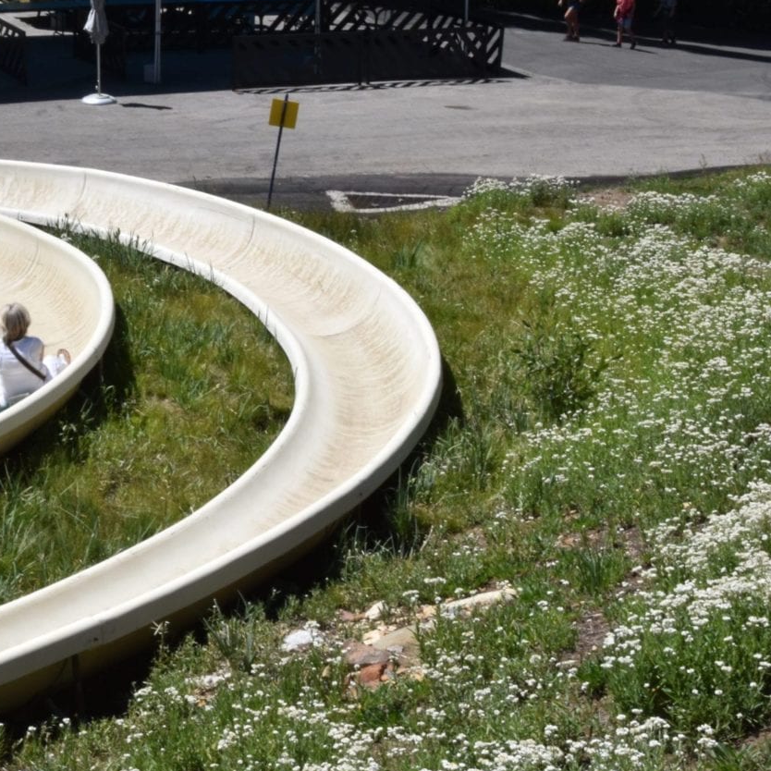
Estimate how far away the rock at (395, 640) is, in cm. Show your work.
Edges: (365, 642), (418, 646)
True size ≈ 27.3 cm
Size in pixels = √((418 − 365)² + (646 − 642)²) = 53 px
Focal length ≈ 1610 px
Distance = focal length × true size / size in pixels = 1610 × 27.3 / 53 = 829.3 cm
